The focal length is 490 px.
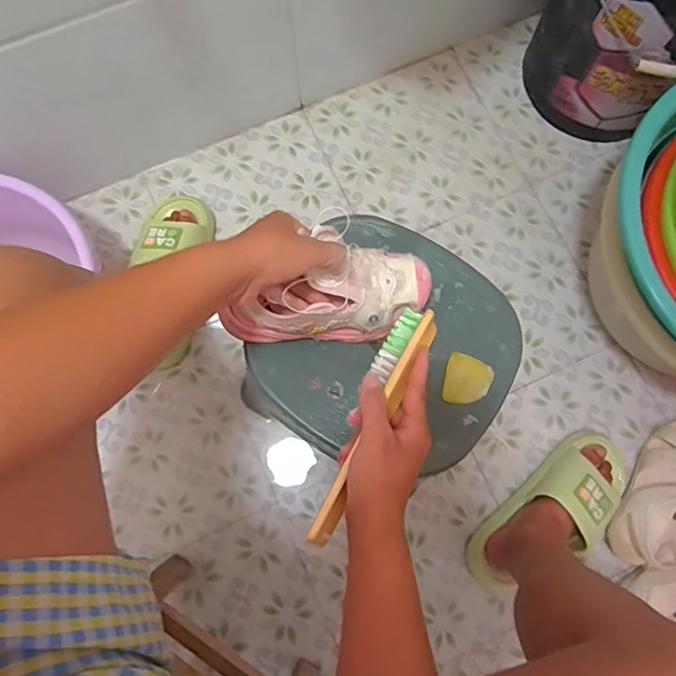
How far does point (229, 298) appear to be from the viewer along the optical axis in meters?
0.36

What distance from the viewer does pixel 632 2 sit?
631mm

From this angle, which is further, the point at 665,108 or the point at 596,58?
the point at 596,58

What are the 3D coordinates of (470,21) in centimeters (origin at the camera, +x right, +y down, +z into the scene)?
(23.9, -56.8, 87.9)

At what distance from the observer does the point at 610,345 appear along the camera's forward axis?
80.1 cm

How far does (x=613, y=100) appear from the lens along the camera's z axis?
0.78m

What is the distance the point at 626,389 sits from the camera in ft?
2.60

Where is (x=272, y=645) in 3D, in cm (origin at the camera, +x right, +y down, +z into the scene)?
(-9.4, 44.5, 70.7)

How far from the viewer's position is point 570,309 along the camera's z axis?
0.82 m

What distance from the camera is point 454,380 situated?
1.644 feet

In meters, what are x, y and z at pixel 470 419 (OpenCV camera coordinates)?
(0.132, 0.082, 0.489)

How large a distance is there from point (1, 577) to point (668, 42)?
921mm

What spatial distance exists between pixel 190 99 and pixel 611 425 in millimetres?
855

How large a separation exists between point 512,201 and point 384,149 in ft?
0.80

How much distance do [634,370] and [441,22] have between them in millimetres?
670

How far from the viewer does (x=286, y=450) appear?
758 mm

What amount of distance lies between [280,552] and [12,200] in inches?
27.74

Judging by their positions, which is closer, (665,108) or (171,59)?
(665,108)

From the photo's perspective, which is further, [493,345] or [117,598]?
[493,345]

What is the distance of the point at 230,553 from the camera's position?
732 millimetres

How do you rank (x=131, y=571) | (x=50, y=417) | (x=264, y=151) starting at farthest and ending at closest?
(x=264, y=151)
(x=131, y=571)
(x=50, y=417)

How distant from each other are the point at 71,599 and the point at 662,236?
73.3 cm

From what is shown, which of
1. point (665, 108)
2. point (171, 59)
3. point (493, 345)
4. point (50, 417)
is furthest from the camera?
point (171, 59)
